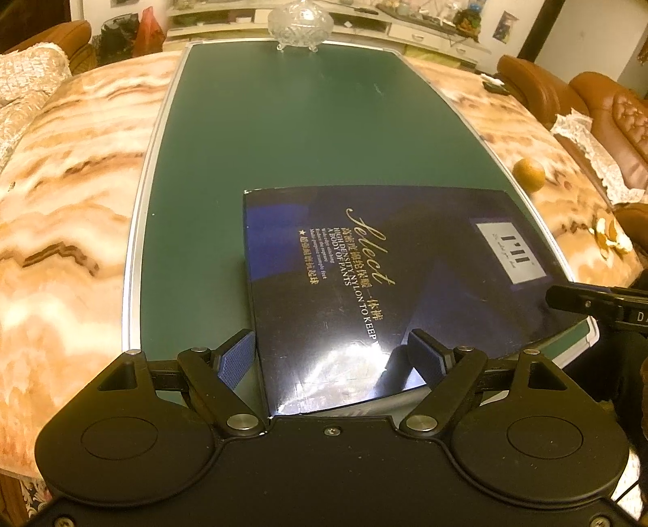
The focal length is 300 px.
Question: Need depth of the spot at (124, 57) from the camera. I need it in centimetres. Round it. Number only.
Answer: 123

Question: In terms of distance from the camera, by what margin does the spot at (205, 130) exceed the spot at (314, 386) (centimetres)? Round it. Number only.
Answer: 24

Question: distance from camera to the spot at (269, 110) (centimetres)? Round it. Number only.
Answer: 41

